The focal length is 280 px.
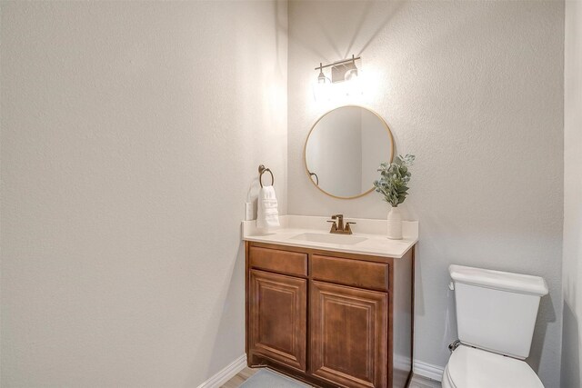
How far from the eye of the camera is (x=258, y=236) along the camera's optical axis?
1953 mm

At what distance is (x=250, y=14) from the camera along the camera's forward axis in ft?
6.51

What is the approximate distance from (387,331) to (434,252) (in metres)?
0.67

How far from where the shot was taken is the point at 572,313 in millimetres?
1354

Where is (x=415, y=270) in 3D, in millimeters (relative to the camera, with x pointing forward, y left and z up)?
(1895, -832, -512)

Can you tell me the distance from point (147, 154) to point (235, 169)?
2.04 feet

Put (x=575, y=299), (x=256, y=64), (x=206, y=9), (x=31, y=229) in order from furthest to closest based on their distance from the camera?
(x=256, y=64) → (x=206, y=9) → (x=575, y=299) → (x=31, y=229)

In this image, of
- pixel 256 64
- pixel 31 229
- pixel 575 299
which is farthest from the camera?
pixel 256 64

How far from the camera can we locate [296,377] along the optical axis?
70.1 inches

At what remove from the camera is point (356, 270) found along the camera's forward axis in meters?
1.53

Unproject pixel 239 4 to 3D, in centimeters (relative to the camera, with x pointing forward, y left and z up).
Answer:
(188, 34, 126)

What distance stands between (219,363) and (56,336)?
968 mm

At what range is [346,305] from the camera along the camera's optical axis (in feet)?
5.10

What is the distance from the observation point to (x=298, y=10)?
2.37 m

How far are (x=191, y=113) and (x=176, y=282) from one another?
919mm

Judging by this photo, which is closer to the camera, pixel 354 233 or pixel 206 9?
pixel 206 9

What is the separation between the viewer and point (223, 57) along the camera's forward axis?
1770 millimetres

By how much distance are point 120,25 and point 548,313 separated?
257 centimetres

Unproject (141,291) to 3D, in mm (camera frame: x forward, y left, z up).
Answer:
(1325, 701, -456)

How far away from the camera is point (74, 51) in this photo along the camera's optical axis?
108 centimetres

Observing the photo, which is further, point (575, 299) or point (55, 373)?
point (575, 299)

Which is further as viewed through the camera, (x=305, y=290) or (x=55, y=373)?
(x=305, y=290)

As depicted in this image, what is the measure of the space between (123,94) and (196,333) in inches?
50.7
